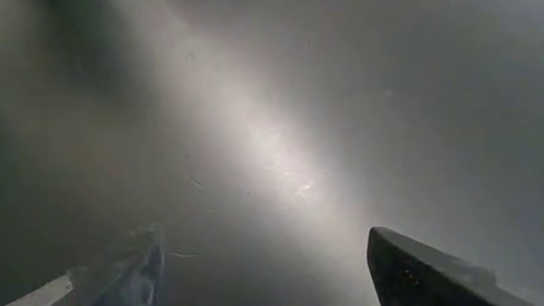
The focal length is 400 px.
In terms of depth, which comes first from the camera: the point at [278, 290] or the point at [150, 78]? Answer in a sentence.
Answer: It looks like the point at [278, 290] is nearer.
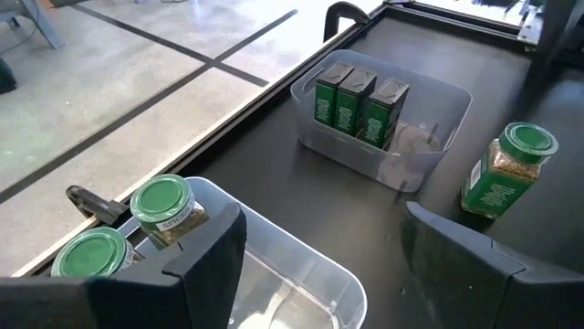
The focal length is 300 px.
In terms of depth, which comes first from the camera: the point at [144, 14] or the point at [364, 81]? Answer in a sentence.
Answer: It looks like the point at [364, 81] is nearer.
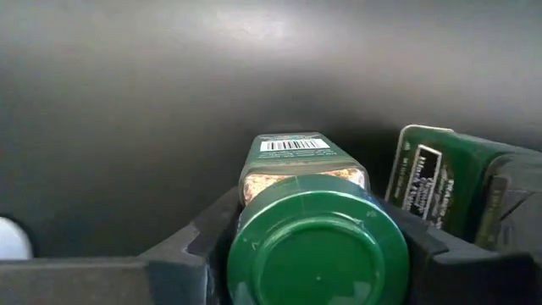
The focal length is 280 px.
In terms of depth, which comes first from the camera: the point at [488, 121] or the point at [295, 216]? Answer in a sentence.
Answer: It looks like the point at [295, 216] is nearer.
